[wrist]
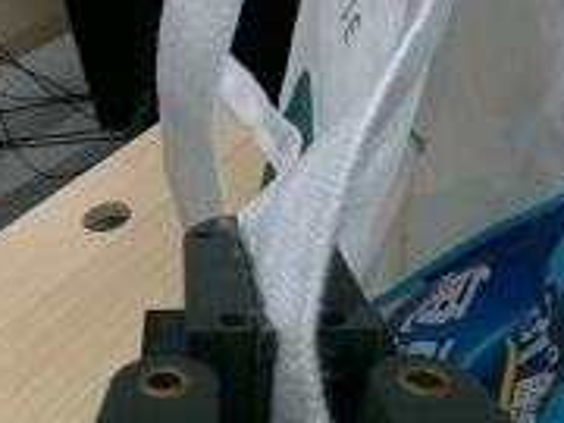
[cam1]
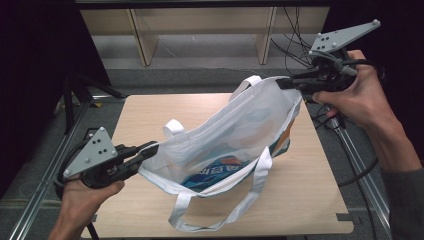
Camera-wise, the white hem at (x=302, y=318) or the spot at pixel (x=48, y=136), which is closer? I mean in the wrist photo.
The white hem at (x=302, y=318).
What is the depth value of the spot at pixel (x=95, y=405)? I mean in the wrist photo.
About 0.473m.
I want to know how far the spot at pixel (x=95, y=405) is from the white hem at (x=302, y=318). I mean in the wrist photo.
About 0.432m.
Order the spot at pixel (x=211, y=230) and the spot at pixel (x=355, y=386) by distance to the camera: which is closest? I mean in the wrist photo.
The spot at pixel (x=355, y=386).
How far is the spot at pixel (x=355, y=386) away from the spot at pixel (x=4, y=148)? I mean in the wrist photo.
About 2.421m.
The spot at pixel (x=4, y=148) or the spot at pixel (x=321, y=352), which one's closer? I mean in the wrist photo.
The spot at pixel (x=321, y=352).
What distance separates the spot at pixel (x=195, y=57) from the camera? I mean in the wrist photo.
About 0.171m.
